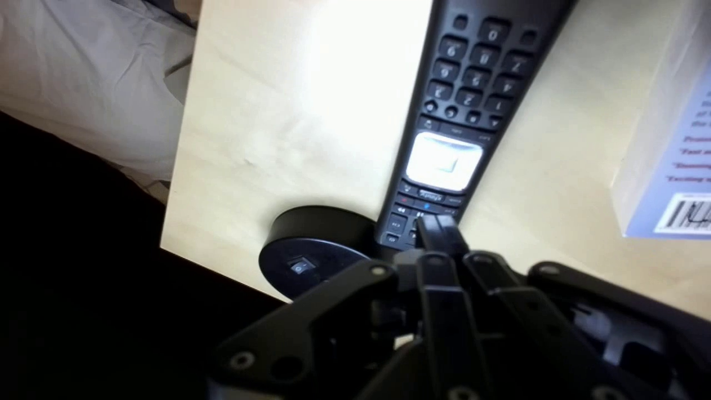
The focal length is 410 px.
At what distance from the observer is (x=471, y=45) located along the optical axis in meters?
0.16

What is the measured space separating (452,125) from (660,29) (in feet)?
0.29

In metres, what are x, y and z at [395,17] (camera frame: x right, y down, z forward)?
(0.017, -0.084, 0.186)

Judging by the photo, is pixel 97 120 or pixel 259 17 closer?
pixel 259 17

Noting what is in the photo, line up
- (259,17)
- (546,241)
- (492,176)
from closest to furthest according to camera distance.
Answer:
(259,17) < (492,176) < (546,241)

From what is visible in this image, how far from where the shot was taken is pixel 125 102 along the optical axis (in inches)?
29.27

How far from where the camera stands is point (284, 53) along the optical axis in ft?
0.70

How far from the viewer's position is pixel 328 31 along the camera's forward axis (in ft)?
0.65

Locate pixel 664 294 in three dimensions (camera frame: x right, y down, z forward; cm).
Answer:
(21.6, 6.6, 28.8)

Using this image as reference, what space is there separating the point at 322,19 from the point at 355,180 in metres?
0.11

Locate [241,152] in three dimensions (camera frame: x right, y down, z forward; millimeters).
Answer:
(-80, -34, 278)

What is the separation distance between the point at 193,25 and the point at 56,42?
22.6 cm

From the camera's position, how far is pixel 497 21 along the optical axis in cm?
15.2

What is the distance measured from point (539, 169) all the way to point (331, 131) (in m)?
0.12

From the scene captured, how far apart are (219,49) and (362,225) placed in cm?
14.7

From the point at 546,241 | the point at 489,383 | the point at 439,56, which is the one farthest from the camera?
the point at 546,241

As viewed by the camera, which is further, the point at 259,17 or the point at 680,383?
the point at 259,17

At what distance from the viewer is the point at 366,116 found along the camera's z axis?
23.1 cm

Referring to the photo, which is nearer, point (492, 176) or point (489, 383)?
point (489, 383)

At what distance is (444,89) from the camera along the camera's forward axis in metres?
0.17

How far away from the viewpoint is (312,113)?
238 millimetres

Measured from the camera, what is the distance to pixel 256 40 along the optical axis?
0.21 m

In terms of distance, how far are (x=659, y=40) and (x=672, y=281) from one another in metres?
0.18
